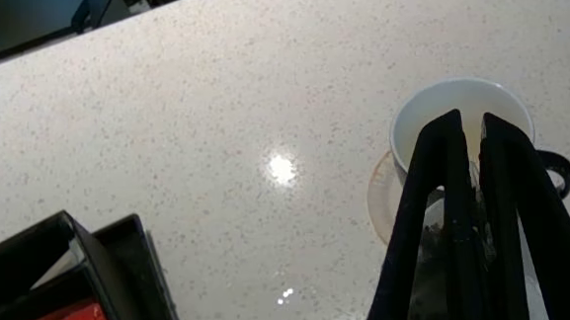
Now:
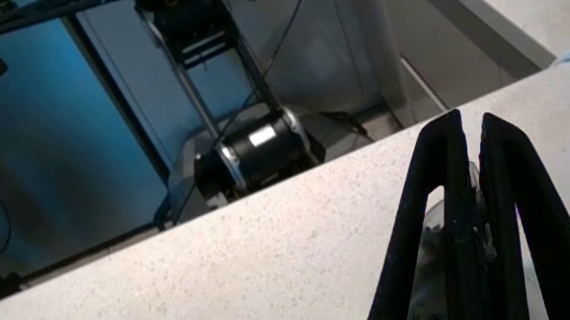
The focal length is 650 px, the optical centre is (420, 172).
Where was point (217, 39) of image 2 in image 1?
out of view
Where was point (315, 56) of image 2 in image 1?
out of view
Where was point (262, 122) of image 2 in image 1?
out of view
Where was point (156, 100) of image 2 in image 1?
out of view
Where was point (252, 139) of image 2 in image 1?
out of view
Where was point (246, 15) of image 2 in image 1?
out of view
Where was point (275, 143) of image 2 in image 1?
out of view
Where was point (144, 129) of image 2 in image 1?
out of view
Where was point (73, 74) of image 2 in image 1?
out of view
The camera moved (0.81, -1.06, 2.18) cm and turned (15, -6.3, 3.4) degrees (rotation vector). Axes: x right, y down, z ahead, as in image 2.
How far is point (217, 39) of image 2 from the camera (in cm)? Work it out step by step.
In image 1: out of view, so can't triangulate
Depth: about 142.8 cm
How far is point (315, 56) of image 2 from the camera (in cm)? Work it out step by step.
In image 1: out of view, so can't triangulate
Depth: about 187.4 cm
